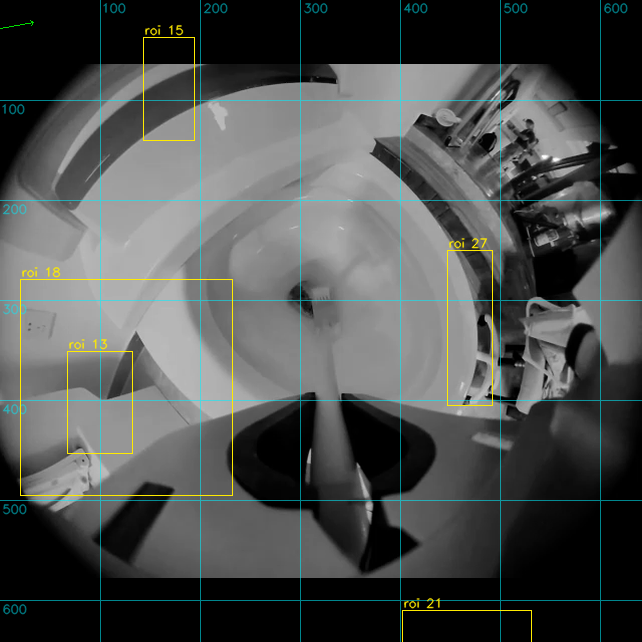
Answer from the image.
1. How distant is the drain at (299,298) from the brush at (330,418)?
331 mm.
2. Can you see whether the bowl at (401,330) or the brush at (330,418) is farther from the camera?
The bowl.
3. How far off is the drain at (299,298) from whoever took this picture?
392 mm.
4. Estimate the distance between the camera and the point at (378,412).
69 mm.
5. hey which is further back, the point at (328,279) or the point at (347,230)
The point at (328,279).
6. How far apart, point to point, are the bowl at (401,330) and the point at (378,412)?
237 mm.
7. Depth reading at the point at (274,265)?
286 mm.
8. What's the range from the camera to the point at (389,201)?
175 mm.
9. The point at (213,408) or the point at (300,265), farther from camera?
The point at (300,265).
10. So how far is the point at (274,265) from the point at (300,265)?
62 mm.
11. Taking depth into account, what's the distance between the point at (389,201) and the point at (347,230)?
105 mm.
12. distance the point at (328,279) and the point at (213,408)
318 mm.
